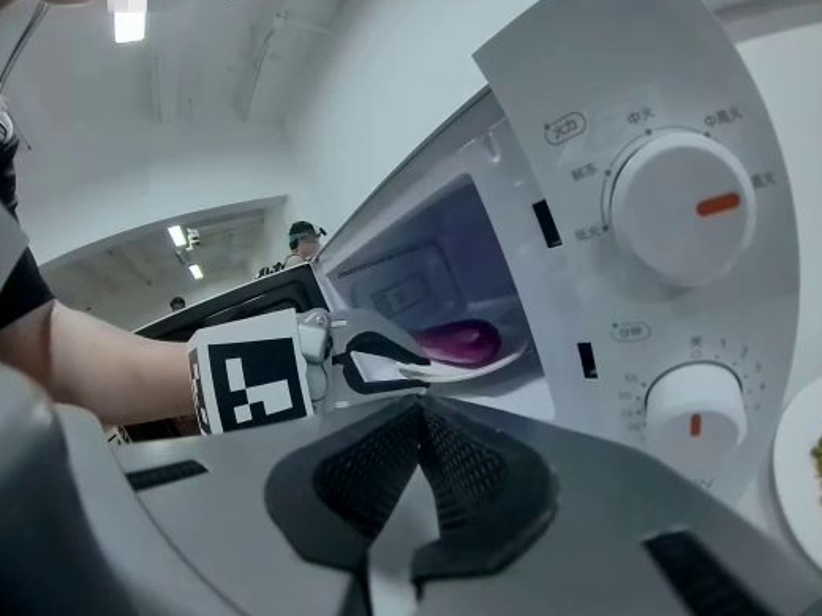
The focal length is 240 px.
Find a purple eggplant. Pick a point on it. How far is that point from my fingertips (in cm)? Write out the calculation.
Where the fingertips would meet: at (410, 393), depth: about 10.7 cm
Purple eggplant: at (471, 345), depth: about 23.0 cm
Forward = object depth - fingertip depth = 23.0 - 10.7 = 12.3 cm
Right of the fingertips: about 5.4 cm
Down from the fingertips: about 1.0 cm
Distance = sqrt(forward^2 + right^2 + down^2) = sqrt(12.3^2 + 5.4^2 + 1.0^2) = 13.5 cm
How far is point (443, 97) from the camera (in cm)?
107.5
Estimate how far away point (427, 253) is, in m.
0.499
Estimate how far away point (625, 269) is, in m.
0.066
